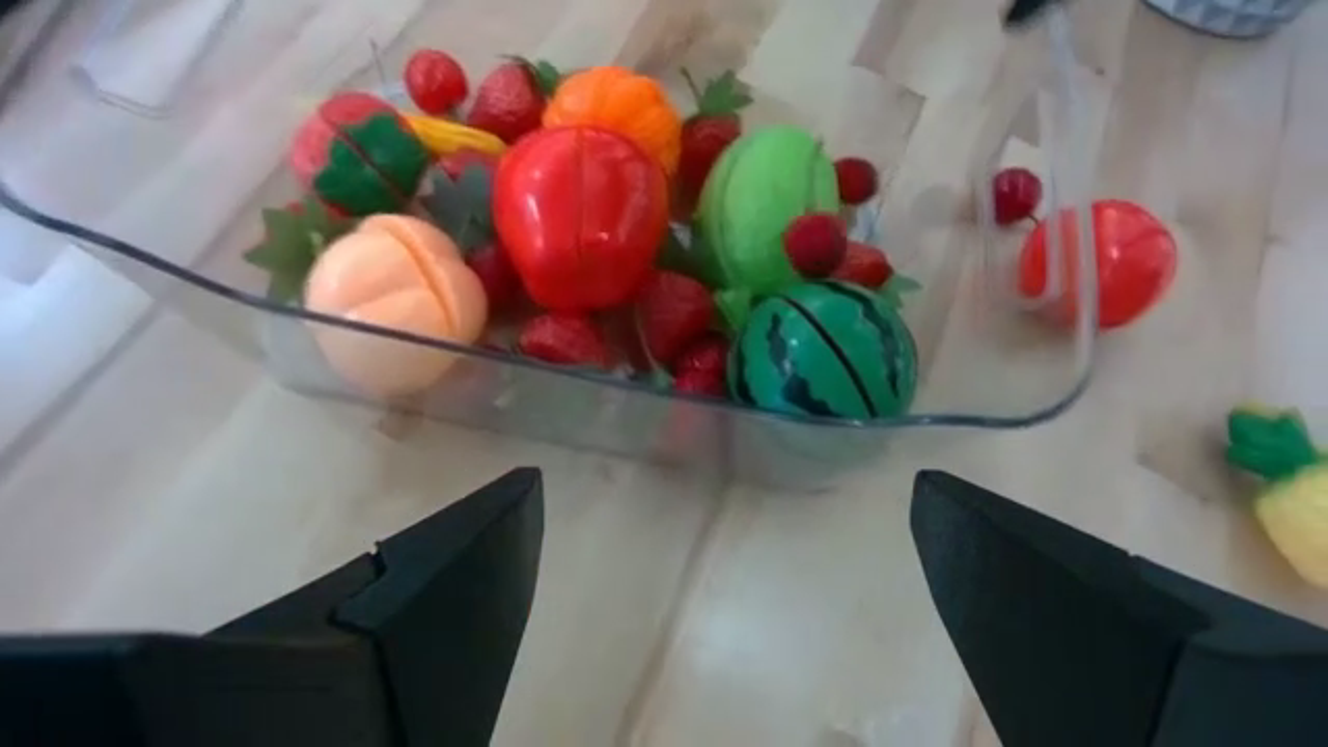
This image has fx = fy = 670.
Question: in camera coordinates (x right, y down, z forward), what is the position of the tupperware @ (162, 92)? use millimeters.
Answer: (-208, -118, 272)

